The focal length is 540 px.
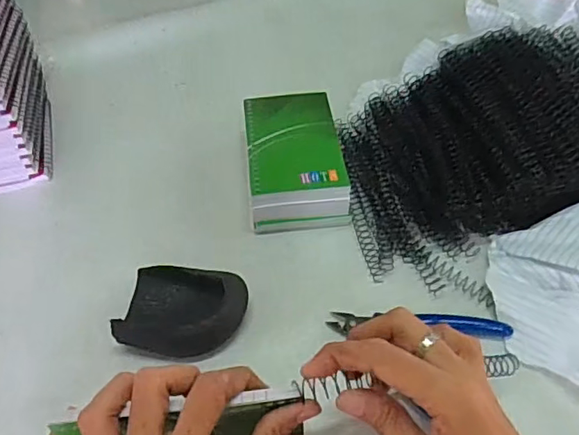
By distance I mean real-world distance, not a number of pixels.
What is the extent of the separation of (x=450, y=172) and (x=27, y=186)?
375 mm

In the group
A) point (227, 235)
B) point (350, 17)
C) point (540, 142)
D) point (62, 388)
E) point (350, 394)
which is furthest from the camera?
point (350, 17)

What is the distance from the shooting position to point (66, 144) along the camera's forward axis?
527 millimetres

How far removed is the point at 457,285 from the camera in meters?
0.407

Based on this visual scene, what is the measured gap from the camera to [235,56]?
24.38 inches

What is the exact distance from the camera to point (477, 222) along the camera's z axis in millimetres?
419

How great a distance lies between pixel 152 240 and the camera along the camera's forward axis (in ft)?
1.509

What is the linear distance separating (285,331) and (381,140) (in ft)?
0.645

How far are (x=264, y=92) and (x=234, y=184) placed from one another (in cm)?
13.8

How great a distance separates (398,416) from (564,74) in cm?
34.3

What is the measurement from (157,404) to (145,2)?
589mm

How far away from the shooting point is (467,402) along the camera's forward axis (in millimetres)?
250

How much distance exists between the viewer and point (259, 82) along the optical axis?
23.18 inches

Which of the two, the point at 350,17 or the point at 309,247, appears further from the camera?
the point at 350,17

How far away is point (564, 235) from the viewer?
0.409 metres

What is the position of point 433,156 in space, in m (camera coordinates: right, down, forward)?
(0.121, -0.051, 0.455)

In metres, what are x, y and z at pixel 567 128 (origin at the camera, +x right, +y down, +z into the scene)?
(0.219, -0.070, 0.427)

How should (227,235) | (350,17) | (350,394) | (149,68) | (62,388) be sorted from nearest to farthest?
(350,394), (62,388), (227,235), (149,68), (350,17)

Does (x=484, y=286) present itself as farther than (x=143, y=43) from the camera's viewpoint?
No

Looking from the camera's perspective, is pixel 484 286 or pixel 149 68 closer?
pixel 484 286

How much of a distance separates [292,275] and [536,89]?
253 millimetres

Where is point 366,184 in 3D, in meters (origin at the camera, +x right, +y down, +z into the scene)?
(0.067, -0.029, 0.472)

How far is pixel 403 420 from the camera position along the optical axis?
276mm
